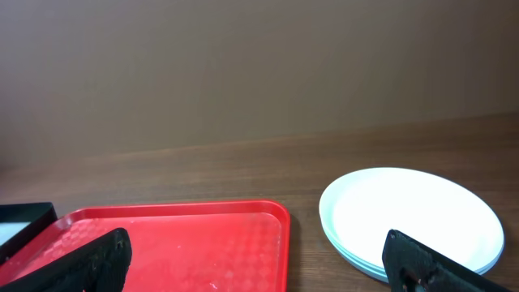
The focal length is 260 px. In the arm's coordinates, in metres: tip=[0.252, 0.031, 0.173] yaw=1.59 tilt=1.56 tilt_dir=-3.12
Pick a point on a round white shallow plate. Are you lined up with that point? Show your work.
Round white shallow plate: at (383, 199)
Where the gripper would land if lowered vertically: below the picture
Error right in the picture ≈ 0.143 m
Error up in the picture ≈ 0.225 m
Picture right, in the arm's axes = (cos(yaw), sin(yaw)) = (cos(1.59), sin(1.59)) = (-0.019, 1.000)
Picture up, in the arm's axes = (-sin(yaw), cos(yaw)) = (-1.000, -0.019)
Move = error right × picture right + error up × picture up = 0.143 × (-0.019, 1.000) + 0.225 × (-1.000, -0.019) = (-0.228, 0.139) m
New position = tip + move = (0.252, 0.031) + (-0.228, 0.139) = (0.024, 0.170) m
Length of the move = √((-0.228)² + 0.139²) = 0.267 m
Lined up (within 0.02 m)? 0.267 ≥ 0.02, so no
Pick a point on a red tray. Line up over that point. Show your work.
Red tray: at (209, 246)
Where the gripper would land if lowered vertically: below the picture
Error right in the picture ≈ -0.097 m
Error up in the picture ≈ 0.185 m
Picture right, in the arm's axes = (cos(yaw), sin(yaw)) = (cos(1.59), sin(1.59)) = (-0.019, 1.000)
Picture up, in the arm's axes = (-sin(yaw), cos(yaw)) = (-1.000, -0.019)
Move = error right × picture right + error up × picture up = -0.097 × (-0.019, 1.000) + 0.185 × (-1.000, -0.019) = (-0.183, -0.101) m
New position = tip + move = (0.252, 0.031) + (-0.183, -0.101) = (0.069, -0.070) m
Length of the move = √((-0.183)² + (-0.101)²) = 0.209 m
Already lined up (within 0.02 m)? 0.209 ≥ 0.02, so no
